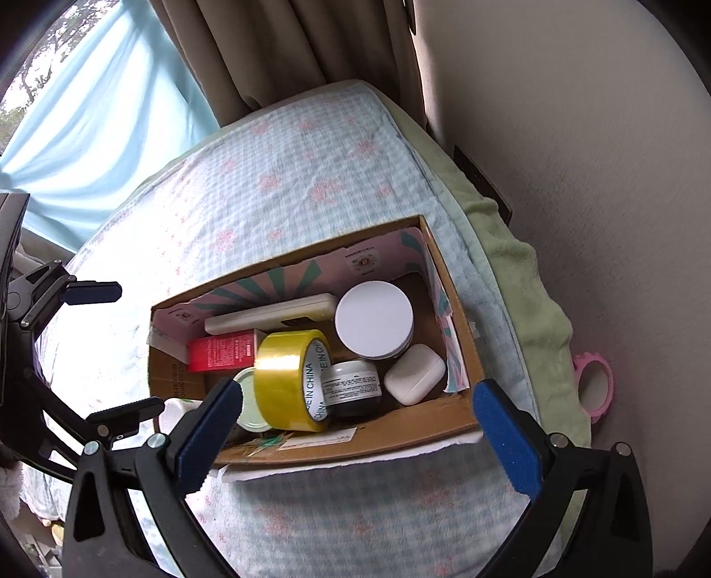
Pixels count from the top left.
Input: Find the difference in distance from the camera, the white remote at 271,315 versus the cardboard box at 462,342. Measure in meters. Return JSON.
Output: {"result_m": 0.085}
Input: Who is nearer to the camera, the white earbud case at 413,375 or the yellow tape roll at 289,378? Return JSON.
Output: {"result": "yellow tape roll"}
Input: Report the depth value at the red carton at 222,353. Measure in meters. Return JSON.
Output: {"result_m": 0.275}
Input: Using depth, how far is the green blanket at 524,284 from the yellow tape roll at 289,378 (meters)? Return JSON.
Output: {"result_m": 0.273}
Input: Do you think the spot at 234,130 or the white-lidded jar at 373,324 is closer to the camera? Return JSON.
Output: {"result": "white-lidded jar at 373,324"}
